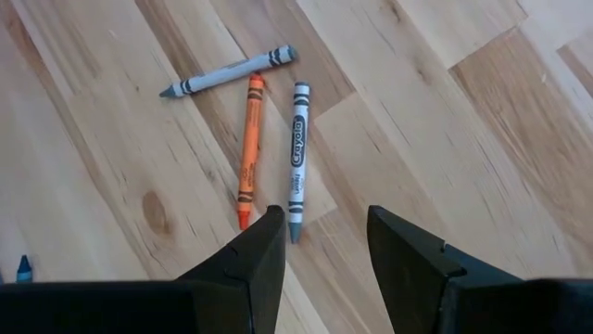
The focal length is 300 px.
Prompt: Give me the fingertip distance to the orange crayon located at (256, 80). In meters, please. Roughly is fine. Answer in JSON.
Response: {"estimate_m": 0.10}

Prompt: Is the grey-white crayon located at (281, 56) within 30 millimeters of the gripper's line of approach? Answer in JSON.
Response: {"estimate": false}

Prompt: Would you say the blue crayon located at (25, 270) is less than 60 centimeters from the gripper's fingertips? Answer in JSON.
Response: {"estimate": true}

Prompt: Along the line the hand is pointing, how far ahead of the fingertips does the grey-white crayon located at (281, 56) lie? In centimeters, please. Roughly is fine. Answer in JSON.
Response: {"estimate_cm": 9}

